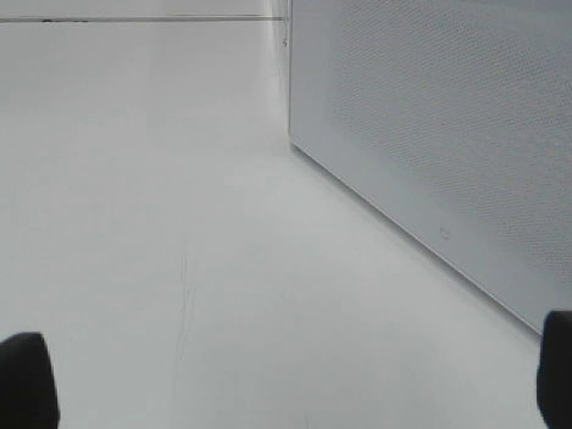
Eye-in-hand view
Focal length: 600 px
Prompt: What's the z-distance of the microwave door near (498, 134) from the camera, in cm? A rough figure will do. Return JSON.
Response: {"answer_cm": 35}

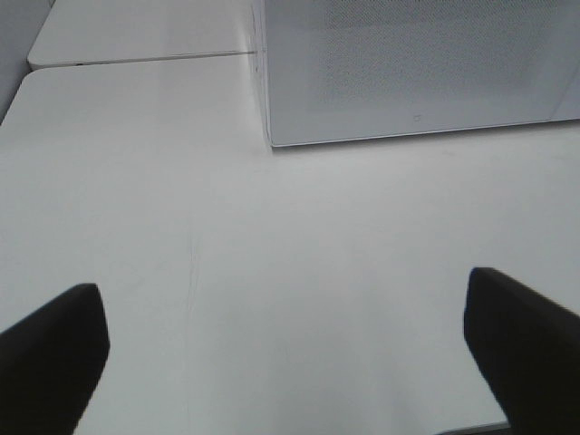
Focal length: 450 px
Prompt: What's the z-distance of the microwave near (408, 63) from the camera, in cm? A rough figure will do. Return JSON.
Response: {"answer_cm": 47}

